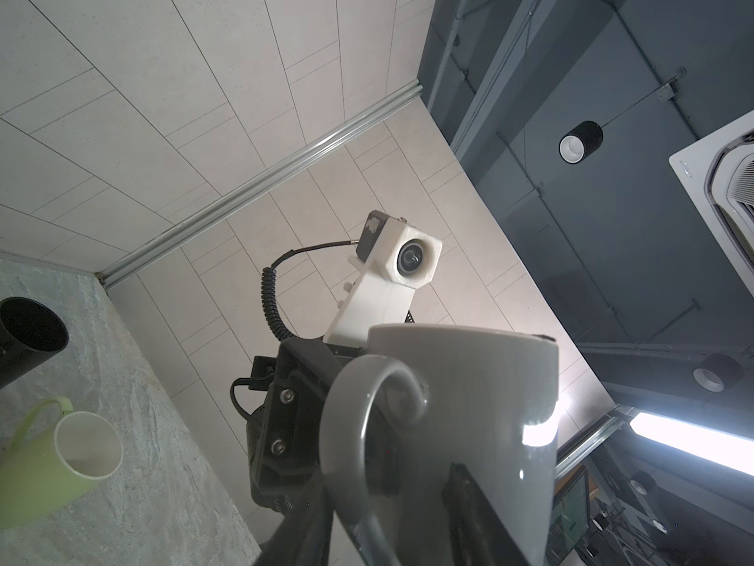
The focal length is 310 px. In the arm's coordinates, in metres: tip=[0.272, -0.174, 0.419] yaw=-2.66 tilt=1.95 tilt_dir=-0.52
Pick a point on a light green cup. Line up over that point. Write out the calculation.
Light green cup: pixel (48, 472)
Where the gripper would land: (386, 484)
Error right in the image ≈ -0.162 m
Error up in the image ≈ 0.263 m
Image right, in the arm's axes = (cos(yaw), sin(yaw)) = (cos(-2.66), sin(-2.66)) = (-0.886, -0.463)
Image up, in the arm's axes = (-sin(yaw), cos(yaw)) = (0.463, -0.886)
Move = error right · image right + error up · image up = -0.162 · (-0.886, -0.463) + 0.263 · (0.463, -0.886) = (0.265, -0.158) m
Goal = tip + move = (0.272, -0.174) + (0.265, -0.158) = (0.537, -0.332) m
Length of the move = √(0.265² + (-0.158)²) = 0.309 m
Already lined up (within 0.02 m)? 0.309 ≥ 0.02, so no
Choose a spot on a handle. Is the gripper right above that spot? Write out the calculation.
Handle: pixel (368, 370)
Where the gripper would land: (386, 484)
Error right in the image ≈ -0.027 m
Error up in the image ≈ -0.012 m (as if seen from straight overhead; perspective puts the point's pixel above the landing spot)
Image right, in the arm's axes = (cos(yaw), sin(yaw)) = (cos(-2.66), sin(-2.66)) = (-0.886, -0.463)
Image up, in the arm's axes = (-sin(yaw), cos(yaw)) = (0.463, -0.886)
Move = error right · image right + error up · image up = -0.027 · (-0.886, -0.463) + (-0.012) · (0.463, -0.886) = (0.018, 0.023) m
Goal = tip + move = (0.272, -0.174) + (0.018, 0.023) = (0.290, -0.151) m
Length of the move = √(0.018² + 0.023²) = 0.029 m
Lined up (within 0.02 m)? 0.029 ≥ 0.02, so no
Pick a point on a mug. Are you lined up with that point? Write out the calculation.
Mug: pixel (463, 387)
Where the gripper would land: (386, 484)
Error right in the image ≈ -0.007 m (as if seen from straight overhead; perspective puts the point's pixel right of the landing spot)
Error up in the image ≈ -0.005 m (as if seen from straight overhead; perspective puts the point's pixel above the landing spot)
Image right, in the arm's axes = (cos(yaw), sin(yaw)) = (cos(-2.66), sin(-2.66)) = (-0.886, -0.463)
Image up, in the arm's axes = (-sin(yaw), cos(yaw)) = (0.463, -0.886)
Move = error right · image right + error up · image up = -0.007 · (-0.886, -0.463) + (-0.005) · (0.463, -0.886) = (0.004, 0.008) m
Goal = tip + move = (0.272, -0.174) + (0.004, 0.008) = (0.276, -0.166) m
Length of the move = √(0.004² + 0.008²) = 0.009 m
Lined up (within 0.02 m)? 0.009 < 0.02, so yes
